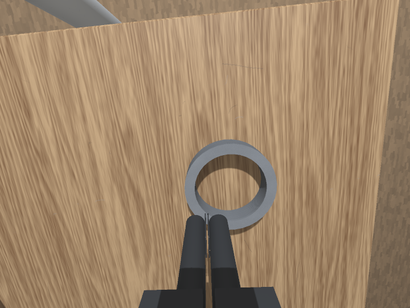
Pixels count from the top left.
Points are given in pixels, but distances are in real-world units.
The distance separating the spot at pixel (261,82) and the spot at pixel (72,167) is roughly twenty-three centimetres.
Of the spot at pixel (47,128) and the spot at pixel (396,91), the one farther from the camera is the spot at pixel (396,91).
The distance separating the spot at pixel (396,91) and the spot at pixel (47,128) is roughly one hundred forty-one centimetres.
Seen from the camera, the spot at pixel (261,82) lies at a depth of twenty-three centimetres.
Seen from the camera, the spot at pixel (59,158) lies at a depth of twenty-five centimetres.
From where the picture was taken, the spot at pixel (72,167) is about twenty-five centimetres away.
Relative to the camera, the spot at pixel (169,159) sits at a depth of twenty-five centimetres.
